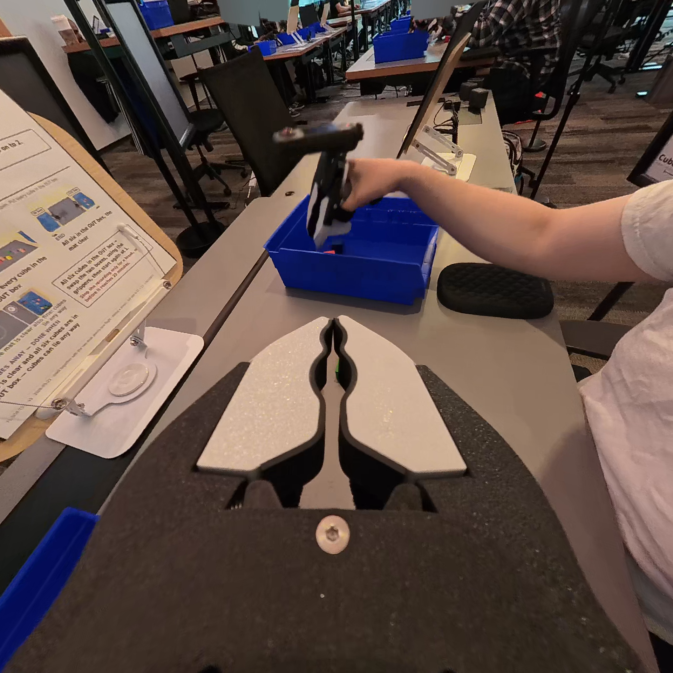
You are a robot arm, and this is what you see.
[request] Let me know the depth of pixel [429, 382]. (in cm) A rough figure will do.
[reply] 9 centimetres
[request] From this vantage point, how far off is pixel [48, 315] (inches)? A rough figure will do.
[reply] 12 inches
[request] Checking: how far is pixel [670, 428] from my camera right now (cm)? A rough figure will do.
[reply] 26 centimetres
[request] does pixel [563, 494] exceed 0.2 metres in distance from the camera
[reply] Yes
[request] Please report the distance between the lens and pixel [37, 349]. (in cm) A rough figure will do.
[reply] 29 centimetres
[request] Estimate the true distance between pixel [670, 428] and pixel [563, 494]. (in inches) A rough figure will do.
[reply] 5 inches
